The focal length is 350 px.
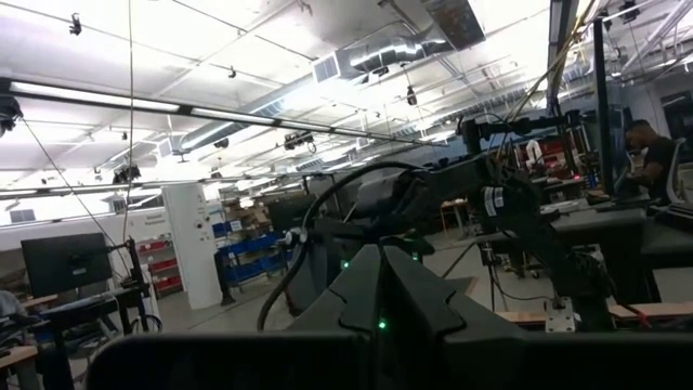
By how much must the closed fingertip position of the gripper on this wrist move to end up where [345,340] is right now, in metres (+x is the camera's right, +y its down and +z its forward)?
(-0.010, -0.005, -0.075)

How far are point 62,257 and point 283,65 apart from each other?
118.31 inches

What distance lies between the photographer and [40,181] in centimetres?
485.4

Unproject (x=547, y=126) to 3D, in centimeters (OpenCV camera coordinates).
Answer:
(77.1, -28.2, 135.7)

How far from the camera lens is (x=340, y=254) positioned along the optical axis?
280mm

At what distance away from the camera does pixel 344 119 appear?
5578mm

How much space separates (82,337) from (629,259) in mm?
4134

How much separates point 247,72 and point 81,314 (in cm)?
301.8

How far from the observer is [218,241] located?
17.681 feet

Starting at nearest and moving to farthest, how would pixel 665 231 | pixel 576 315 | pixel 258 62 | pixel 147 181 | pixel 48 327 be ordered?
1. pixel 576 315
2. pixel 665 231
3. pixel 48 327
4. pixel 258 62
5. pixel 147 181

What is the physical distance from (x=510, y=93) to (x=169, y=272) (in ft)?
19.264

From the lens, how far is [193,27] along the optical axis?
3.331 metres

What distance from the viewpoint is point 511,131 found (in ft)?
4.398

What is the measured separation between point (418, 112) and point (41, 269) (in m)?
4.844

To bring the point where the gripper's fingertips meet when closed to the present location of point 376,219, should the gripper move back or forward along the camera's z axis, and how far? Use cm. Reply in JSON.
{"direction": "forward", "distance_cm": 20.8}

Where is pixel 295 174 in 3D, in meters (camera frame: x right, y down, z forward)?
(-0.877, -0.380, 5.660)

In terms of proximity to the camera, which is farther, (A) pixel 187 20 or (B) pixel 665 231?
(A) pixel 187 20

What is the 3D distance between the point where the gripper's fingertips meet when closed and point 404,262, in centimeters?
1.8

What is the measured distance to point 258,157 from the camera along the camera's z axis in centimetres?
571.7

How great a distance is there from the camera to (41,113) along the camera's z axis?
3.908 m

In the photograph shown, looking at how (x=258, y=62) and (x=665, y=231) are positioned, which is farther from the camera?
(x=258, y=62)

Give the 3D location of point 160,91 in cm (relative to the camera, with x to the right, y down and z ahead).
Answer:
(-224.5, -127.3, 414.0)

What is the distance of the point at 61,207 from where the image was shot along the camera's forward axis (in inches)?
191.09

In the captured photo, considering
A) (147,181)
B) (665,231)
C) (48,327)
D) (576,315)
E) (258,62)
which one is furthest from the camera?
(147,181)

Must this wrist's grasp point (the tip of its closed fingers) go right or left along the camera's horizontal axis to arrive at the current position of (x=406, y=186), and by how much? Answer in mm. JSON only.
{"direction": "right", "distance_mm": 43}

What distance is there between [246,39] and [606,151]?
3.525 meters

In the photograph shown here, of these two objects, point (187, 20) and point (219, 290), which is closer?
point (187, 20)
